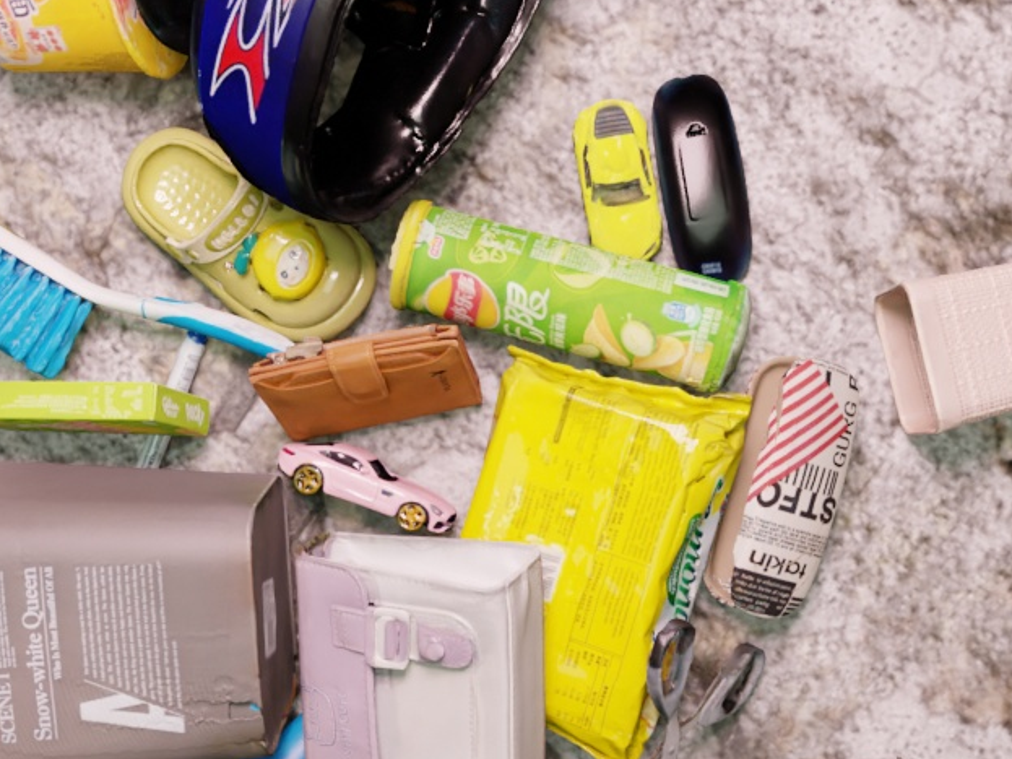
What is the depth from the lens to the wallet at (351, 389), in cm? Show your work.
Edges: (262, 401), (470, 358)
Real size across the view ≈ 13.3 cm
Size in the image = √((470 - 262)² + (401 - 358)²) = 212 px
Focal length ≈ 1490 px
Depth = focal length × real size / size in the image = 1490 × 13.3 / 212 = 93.5 cm
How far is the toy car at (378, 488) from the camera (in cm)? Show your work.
Edges: (278, 455), (459, 520)
Real size across the view ≈ 12.4 cm
Size in the image = √((459 - 278)² + (520 - 455)²) = 192 px
Depth = focal length × real size / size in the image = 1490 × 12.4 / 192 = 96.2 cm
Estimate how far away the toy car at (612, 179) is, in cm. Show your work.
Edges: (604, 99), (631, 257)
Real size across the view ≈ 10.1 cm
Size in the image = √((631 - 604)² + (257 - 99)²) = 160 px
Depth = focal length × real size / size in the image = 1490 × 10.1 / 160 = 94.1 cm
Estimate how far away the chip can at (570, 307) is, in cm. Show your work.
Edges: (392, 250), (743, 343)
Real size across the view ≈ 22.7 cm
Size in the image = √((743 - 392)² + (343 - 250)²) = 363 px
Depth = focal length × real size / size in the image = 1490 × 22.7 / 363 = 93.2 cm
